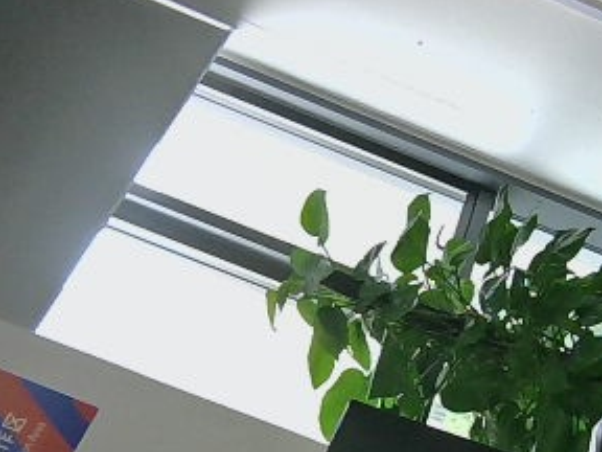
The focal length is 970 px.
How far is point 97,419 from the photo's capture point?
2.753 meters

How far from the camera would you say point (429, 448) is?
3.095 ft

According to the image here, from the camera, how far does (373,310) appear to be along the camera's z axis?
10.123 ft

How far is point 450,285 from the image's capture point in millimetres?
3169

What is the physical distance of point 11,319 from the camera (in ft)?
9.825

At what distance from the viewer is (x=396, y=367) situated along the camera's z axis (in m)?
2.988

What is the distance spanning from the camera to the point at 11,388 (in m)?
2.771

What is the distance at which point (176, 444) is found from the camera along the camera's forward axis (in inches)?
107.97

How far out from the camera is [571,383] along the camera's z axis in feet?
9.368
